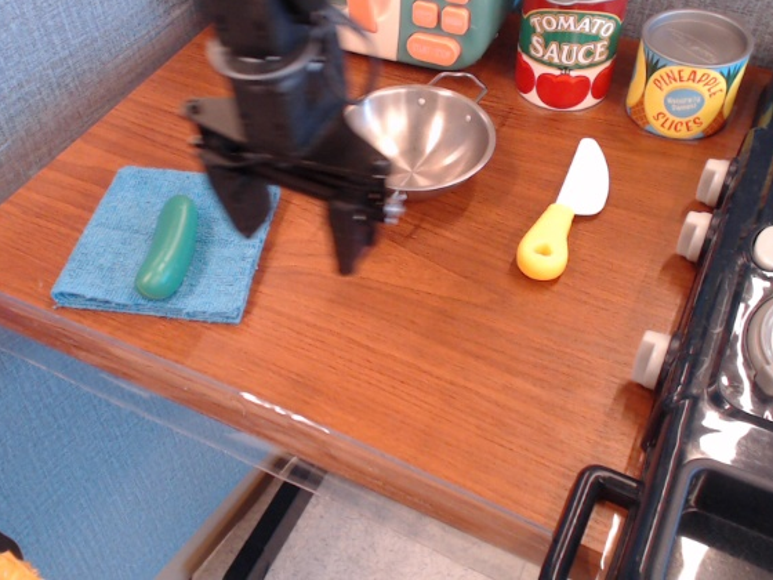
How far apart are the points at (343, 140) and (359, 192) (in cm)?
2.3
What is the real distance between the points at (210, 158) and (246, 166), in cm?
1.6
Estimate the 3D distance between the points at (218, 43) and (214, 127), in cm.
4.8
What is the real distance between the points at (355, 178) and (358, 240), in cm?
2.7
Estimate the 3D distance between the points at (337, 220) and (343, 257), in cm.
2.5
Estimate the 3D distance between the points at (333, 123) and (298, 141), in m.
0.02
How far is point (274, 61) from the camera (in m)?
0.30
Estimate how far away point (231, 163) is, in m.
0.37
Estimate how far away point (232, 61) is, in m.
0.31
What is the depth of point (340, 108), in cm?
35.2
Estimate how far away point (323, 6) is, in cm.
30.3
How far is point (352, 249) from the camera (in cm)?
35.6
